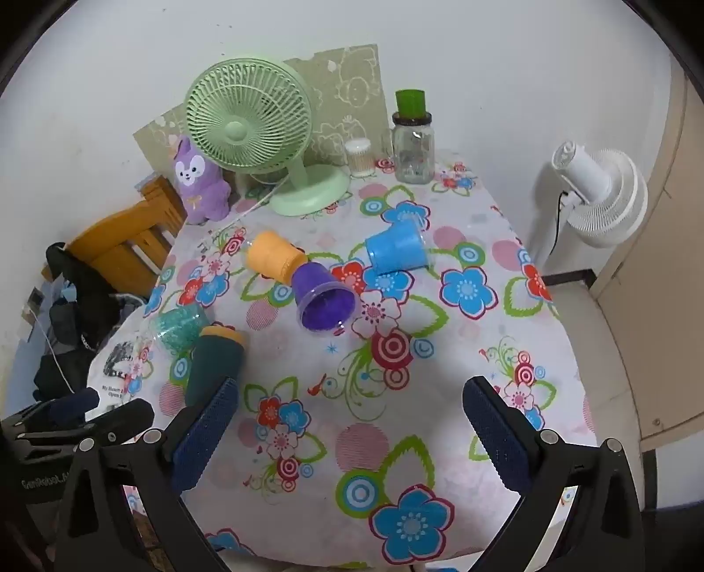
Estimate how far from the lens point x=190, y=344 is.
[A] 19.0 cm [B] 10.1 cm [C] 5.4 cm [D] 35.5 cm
D
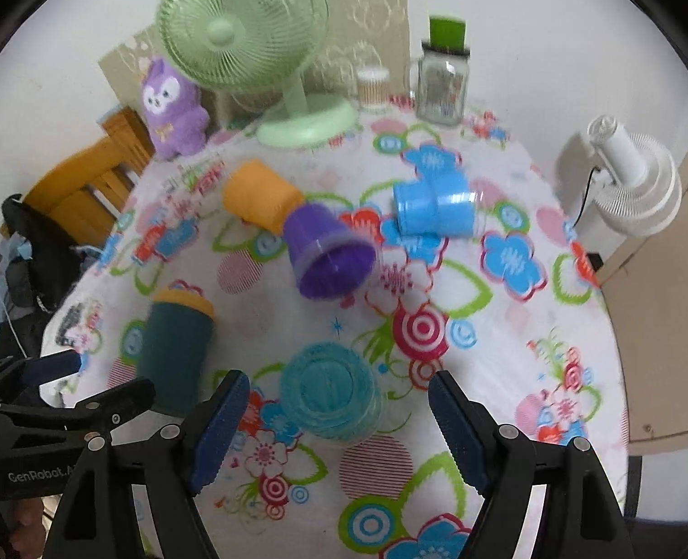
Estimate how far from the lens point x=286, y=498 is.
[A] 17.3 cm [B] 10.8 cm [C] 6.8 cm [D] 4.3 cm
A
